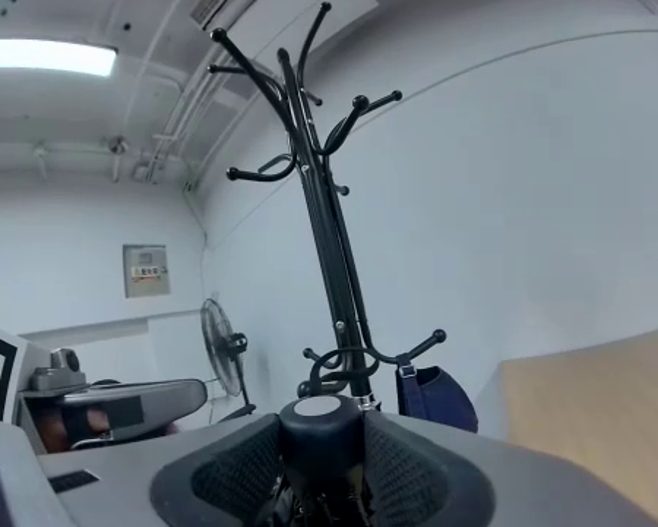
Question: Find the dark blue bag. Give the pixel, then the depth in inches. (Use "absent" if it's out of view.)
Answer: (436, 400), 10 in

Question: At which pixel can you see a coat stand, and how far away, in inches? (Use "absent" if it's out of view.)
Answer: (331, 249), 13 in

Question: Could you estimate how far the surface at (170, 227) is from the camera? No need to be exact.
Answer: 88 in.

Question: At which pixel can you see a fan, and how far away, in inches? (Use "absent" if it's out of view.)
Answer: (225, 346), 58 in

